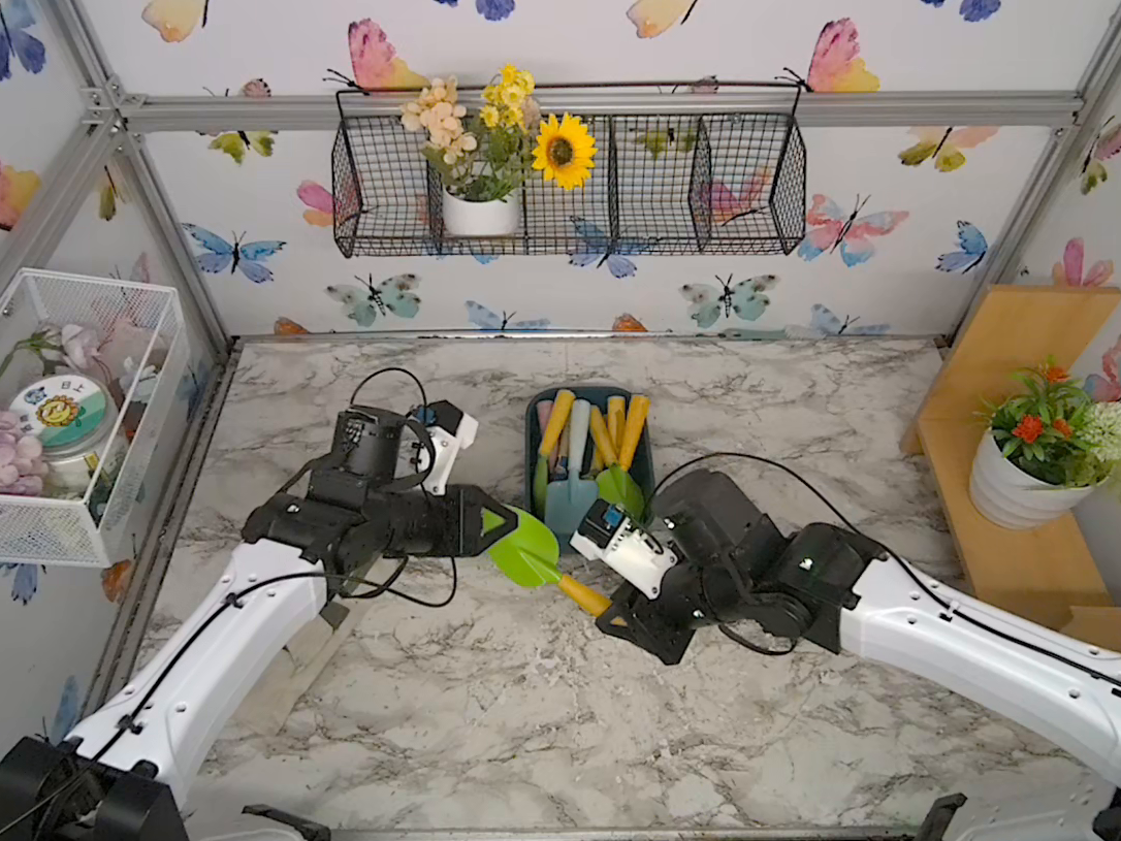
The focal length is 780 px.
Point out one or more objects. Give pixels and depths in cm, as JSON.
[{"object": "wooden zigzag shelf", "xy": [978, 335], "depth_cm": 91.9}, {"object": "round green tin", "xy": [68, 414], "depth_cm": 66.6}, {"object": "red flower plant white pot", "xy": [1039, 453], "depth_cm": 83.2}, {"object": "sunflower bouquet white pot", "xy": [486, 143], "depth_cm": 87.8}, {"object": "white wire mesh basket", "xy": [49, 434], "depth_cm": 65.4}]
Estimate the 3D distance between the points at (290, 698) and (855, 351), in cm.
94.1
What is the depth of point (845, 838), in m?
0.808
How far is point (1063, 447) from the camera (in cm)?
83.0
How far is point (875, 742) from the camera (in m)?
0.852
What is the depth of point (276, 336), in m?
1.262
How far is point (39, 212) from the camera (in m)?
0.814
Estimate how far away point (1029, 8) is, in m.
0.884
